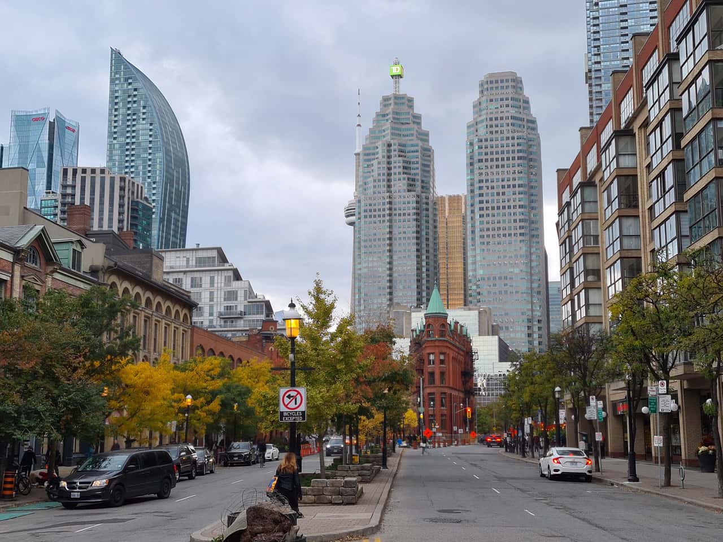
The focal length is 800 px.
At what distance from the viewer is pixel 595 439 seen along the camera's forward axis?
41.2m

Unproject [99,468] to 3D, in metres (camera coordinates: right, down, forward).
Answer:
(-8.71, 6.56, 26.44)

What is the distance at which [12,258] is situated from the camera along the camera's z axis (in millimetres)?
39062

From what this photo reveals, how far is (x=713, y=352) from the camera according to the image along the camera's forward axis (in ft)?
76.1

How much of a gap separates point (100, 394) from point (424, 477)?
53.7 feet

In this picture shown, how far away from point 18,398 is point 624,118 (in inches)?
1683

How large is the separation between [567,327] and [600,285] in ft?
25.0

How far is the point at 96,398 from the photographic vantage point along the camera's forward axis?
29797 mm

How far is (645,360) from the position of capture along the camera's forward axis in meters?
30.4

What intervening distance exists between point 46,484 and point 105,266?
20.4 meters

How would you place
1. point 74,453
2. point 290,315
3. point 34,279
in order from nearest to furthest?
1. point 290,315
2. point 34,279
3. point 74,453

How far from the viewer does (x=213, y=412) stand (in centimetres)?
5906

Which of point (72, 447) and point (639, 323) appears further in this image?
point (72, 447)

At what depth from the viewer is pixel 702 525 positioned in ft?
62.5

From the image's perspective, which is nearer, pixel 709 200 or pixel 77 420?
pixel 77 420

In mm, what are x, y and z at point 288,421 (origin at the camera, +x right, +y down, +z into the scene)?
(-1858, 3853, 20375)

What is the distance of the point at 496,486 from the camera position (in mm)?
32562

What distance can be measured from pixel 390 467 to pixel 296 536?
3599 centimetres

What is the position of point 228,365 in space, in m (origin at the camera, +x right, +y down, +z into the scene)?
(-11.44, 8.09, 68.44)

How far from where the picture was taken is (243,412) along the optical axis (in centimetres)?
6266

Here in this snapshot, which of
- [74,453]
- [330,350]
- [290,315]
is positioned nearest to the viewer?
[290,315]

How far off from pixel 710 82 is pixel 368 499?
25.1 metres

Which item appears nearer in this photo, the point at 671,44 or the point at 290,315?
the point at 290,315
